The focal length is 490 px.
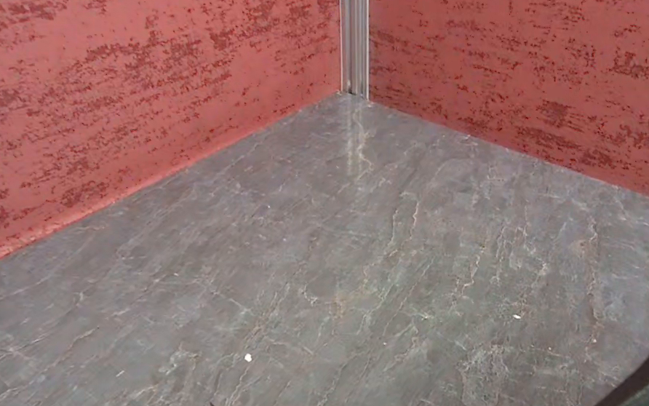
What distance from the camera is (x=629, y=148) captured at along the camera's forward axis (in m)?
0.612

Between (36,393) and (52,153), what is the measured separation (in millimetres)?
258

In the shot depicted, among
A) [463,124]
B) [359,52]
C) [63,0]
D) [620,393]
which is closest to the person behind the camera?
[620,393]

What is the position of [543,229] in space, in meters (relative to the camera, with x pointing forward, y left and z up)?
(0.509, -0.235, -0.027)

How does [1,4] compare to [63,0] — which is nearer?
[1,4]

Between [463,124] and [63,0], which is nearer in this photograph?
[63,0]

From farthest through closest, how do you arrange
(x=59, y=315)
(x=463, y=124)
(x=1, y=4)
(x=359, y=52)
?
(x=359, y=52), (x=463, y=124), (x=1, y=4), (x=59, y=315)

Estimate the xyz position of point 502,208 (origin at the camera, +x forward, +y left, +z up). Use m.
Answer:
(0.546, -0.202, -0.007)

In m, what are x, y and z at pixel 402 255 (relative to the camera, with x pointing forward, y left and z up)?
(0.488, -0.080, -0.050)

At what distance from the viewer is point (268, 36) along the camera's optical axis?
72.2 centimetres

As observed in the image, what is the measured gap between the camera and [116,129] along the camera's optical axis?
59.4cm

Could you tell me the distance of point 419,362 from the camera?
0.376 m

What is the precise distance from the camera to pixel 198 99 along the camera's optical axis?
66.6 cm

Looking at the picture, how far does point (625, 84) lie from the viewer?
1.947 feet

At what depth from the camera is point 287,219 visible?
1.791 ft

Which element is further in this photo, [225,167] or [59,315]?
[225,167]

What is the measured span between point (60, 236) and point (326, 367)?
32.6 centimetres

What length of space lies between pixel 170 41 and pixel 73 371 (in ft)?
1.208

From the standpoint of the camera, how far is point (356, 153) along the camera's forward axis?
65.9 centimetres

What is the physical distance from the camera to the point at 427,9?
0.747m

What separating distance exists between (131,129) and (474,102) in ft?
1.538

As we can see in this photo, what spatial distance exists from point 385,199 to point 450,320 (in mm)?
187

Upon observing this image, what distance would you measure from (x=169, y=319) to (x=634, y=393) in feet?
1.240
